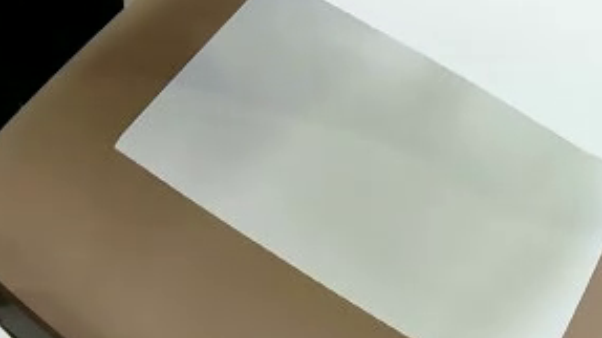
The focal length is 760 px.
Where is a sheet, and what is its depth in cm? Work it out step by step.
Pixel: (460, 223)
Endpoints: (188, 64), (582, 294)
Apparent size = sqrt((582 - 188)**2 + (294 - 64)**2) = 456 px
Physical size ~ 29.4 cm
Distance from the camera = focal length * physical size / apparent size = 760 * 29.4 / 456 = 49.0 cm
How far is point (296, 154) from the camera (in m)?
0.473
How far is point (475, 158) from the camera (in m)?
0.492
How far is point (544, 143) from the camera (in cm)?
50.7
